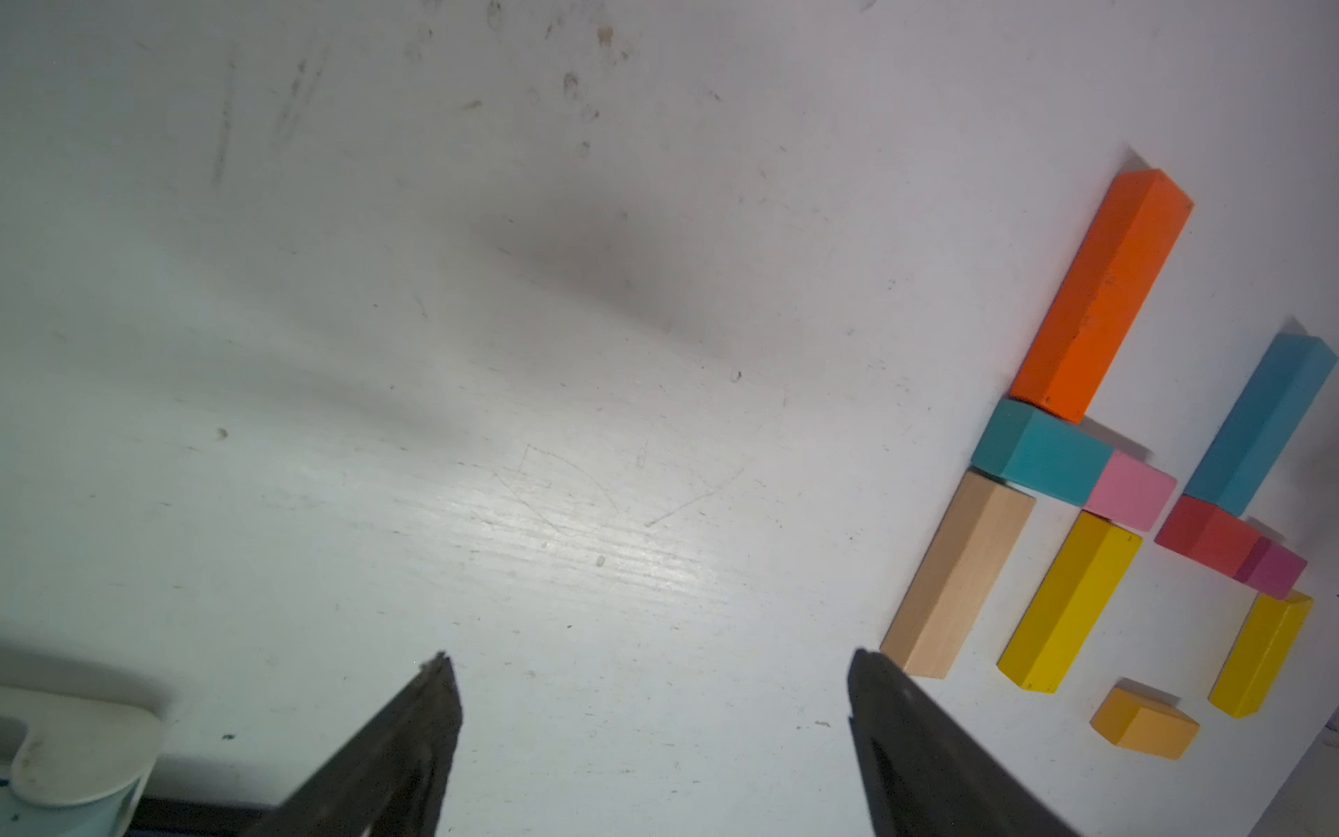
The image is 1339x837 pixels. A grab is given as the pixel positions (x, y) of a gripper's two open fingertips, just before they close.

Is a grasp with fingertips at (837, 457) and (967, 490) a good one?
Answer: No

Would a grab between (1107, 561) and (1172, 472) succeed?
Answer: No

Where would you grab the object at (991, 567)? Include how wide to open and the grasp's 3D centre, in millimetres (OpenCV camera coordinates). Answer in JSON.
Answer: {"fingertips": [[1032, 518], [1121, 425]], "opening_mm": 57, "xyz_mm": [189, 25, 214]}

